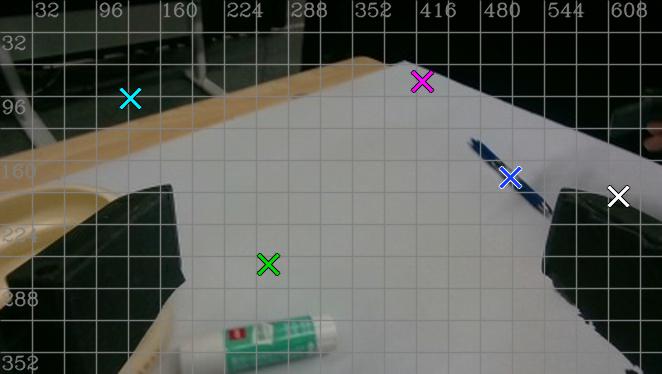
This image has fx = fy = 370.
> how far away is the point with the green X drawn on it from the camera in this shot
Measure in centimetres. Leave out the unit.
30.4
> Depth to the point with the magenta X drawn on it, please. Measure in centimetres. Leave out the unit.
65.5
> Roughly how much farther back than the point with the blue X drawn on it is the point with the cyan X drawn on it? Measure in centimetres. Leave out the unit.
126.7
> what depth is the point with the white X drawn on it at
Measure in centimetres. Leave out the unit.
44.8
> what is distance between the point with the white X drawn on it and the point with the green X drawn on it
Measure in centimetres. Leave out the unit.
42.5
